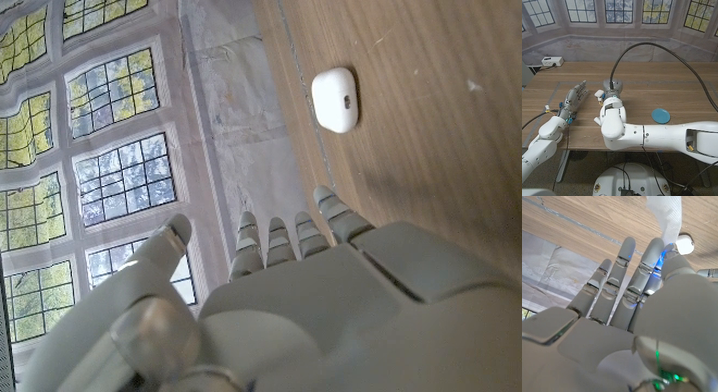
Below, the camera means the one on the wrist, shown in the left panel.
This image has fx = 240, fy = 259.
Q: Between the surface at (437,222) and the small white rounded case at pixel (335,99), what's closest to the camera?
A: It looks like the surface at (437,222) is nearer.
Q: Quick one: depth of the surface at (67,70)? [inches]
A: It's roughly 26.1 in from the lens.
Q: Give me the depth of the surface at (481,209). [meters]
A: I'd say 0.107 m.
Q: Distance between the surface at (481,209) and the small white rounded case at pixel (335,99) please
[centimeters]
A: Just about 11.2 cm.
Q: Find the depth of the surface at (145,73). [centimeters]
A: About 62.6 cm.
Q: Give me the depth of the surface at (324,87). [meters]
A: Estimated at 0.198 m.
